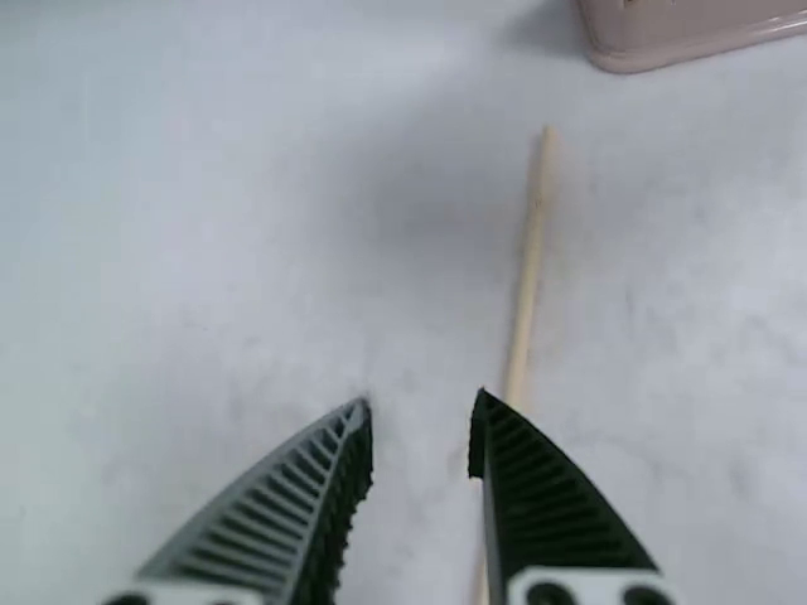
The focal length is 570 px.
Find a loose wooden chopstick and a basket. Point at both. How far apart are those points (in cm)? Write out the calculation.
Loose wooden chopstick: at (528, 265), depth: about 18.3 cm
Basket: at (681, 30), depth: about 18.9 cm
Difference across the image: about 9.3 cm
Depth difference = 18.9 - 18.3 = 0.6 cm
Straight-line distance = sqrt(difference across the image^2 + depth difference^2) = sqrt(9.3^2 + 0.6^2) = 9.3 cm
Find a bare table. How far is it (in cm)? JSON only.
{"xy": [191, 189], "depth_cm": 22.4}
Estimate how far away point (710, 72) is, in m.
0.190
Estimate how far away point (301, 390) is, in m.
0.186
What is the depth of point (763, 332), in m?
0.162
